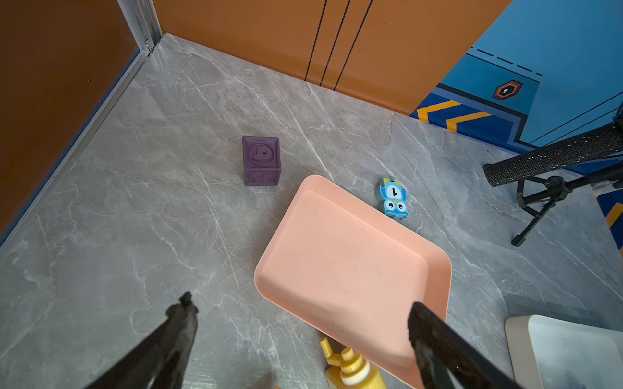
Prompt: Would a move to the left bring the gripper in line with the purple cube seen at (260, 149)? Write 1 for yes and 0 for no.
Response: 1

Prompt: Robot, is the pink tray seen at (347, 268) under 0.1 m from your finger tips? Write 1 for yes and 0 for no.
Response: 0

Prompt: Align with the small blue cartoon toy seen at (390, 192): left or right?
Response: Right

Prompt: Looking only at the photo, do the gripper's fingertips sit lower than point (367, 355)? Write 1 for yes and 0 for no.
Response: 0

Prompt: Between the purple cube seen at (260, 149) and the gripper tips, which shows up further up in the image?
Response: The purple cube seen at (260, 149)

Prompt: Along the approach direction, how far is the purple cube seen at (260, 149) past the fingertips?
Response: 25.7 cm

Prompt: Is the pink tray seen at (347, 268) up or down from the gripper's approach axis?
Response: Down

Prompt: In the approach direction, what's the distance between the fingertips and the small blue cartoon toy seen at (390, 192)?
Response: 29.0 cm

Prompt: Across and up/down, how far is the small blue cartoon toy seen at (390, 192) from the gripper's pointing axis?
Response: Right: 15.5 cm, then down: 9.2 cm

